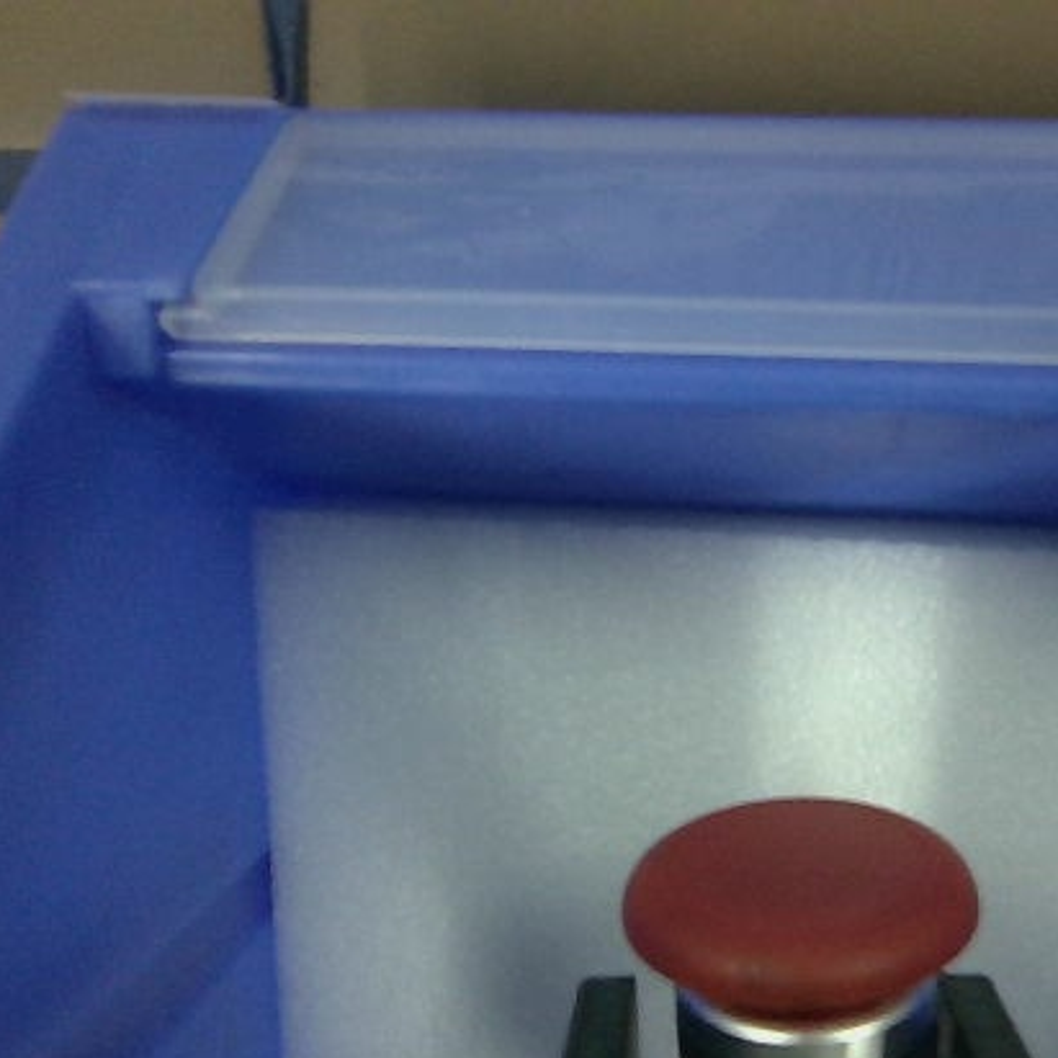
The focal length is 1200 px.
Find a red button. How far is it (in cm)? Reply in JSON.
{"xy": [788, 912], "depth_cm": 13.4}
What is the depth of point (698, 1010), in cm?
13.2
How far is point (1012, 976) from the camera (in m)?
0.184
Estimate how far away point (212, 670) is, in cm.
16.4
